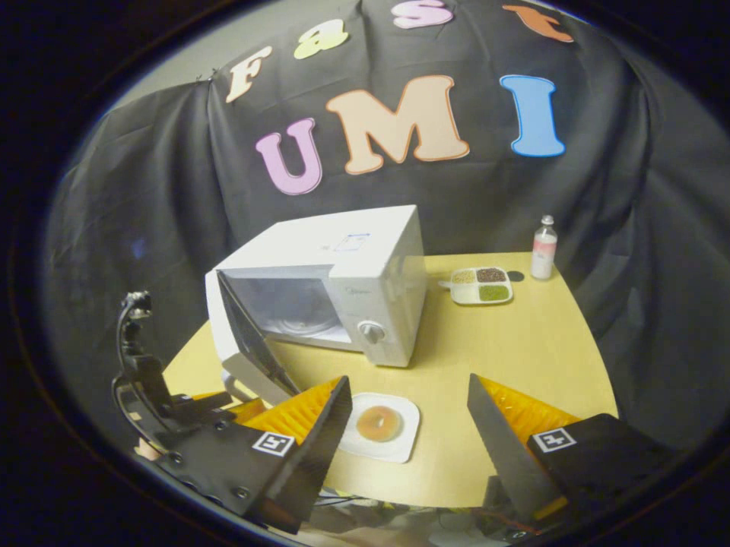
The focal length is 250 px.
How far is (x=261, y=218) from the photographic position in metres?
0.872

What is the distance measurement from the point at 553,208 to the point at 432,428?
688 millimetres

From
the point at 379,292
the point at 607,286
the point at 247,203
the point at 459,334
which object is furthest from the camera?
the point at 247,203

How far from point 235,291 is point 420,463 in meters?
0.541

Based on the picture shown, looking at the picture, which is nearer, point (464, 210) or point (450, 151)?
point (450, 151)

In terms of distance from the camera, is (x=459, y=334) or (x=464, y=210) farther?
(x=464, y=210)

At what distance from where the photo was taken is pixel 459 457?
0.240 meters

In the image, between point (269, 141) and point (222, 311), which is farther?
point (269, 141)

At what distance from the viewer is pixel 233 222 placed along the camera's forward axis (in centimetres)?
92.8

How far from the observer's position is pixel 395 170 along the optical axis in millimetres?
624

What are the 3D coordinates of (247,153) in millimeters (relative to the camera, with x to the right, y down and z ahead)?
(-460, -497, 716)

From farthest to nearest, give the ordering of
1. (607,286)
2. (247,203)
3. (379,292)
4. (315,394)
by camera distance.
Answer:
(247,203)
(607,286)
(379,292)
(315,394)

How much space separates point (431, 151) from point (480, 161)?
5.24 inches

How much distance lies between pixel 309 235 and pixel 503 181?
519 mm

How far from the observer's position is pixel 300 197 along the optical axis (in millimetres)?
779

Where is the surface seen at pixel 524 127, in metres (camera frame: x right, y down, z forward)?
(0.379, -0.441, 0.411)

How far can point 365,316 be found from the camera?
0.365 meters

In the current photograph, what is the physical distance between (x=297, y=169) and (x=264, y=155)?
0.163 m

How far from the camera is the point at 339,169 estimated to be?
2.215 ft

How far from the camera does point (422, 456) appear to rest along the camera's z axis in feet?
0.861

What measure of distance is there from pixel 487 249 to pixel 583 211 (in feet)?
1.140

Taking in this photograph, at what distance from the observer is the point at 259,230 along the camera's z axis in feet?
2.980

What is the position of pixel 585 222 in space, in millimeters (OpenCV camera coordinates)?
(640, -184, 481)
